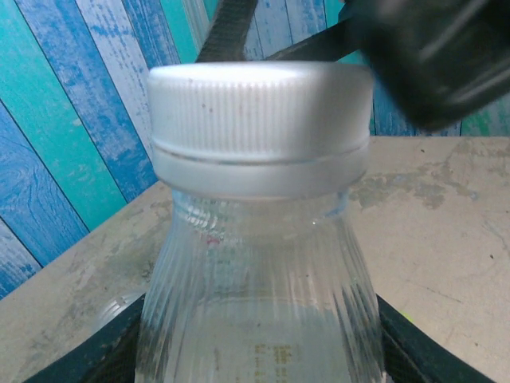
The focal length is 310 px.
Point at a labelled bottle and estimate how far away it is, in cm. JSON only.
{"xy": [260, 297], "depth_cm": 6.2}
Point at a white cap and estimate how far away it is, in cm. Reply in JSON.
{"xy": [260, 129], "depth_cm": 5.2}
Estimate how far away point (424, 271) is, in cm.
33.4
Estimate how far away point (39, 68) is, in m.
0.50
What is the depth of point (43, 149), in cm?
51.6
